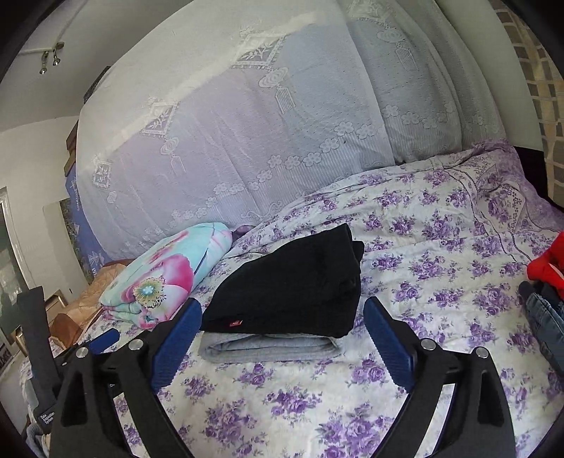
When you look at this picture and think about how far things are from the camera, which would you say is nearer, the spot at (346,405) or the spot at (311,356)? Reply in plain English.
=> The spot at (346,405), I think.
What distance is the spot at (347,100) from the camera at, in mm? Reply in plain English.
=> It's about 463 mm away.
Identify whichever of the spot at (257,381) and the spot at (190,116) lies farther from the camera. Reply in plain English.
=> The spot at (190,116).
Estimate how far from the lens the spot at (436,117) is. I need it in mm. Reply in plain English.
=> The spot at (436,117) sits about 414 mm away.
